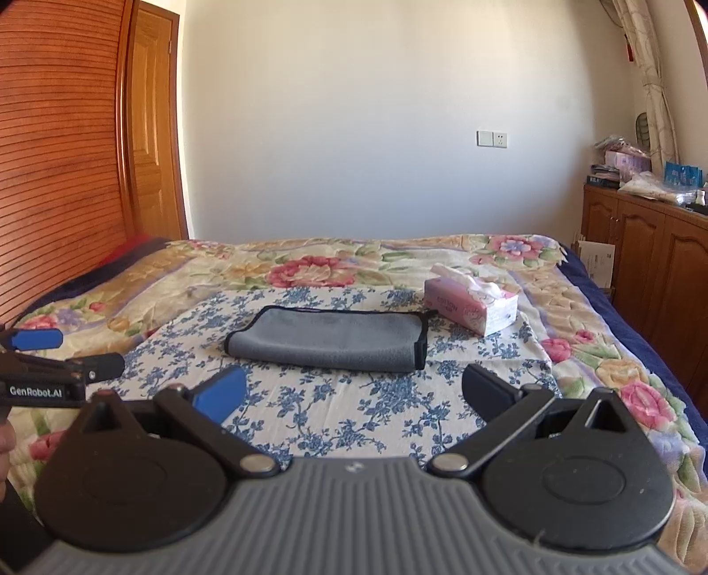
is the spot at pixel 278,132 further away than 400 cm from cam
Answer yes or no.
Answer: No
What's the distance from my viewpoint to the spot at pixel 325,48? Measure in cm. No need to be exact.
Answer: Around 153 cm
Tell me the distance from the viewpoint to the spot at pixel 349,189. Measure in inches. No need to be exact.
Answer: Around 72 in
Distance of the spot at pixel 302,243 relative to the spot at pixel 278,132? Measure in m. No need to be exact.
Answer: Around 1.03 m
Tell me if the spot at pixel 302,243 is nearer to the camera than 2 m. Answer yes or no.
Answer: Yes
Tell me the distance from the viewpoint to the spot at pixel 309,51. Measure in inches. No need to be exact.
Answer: Around 61 in
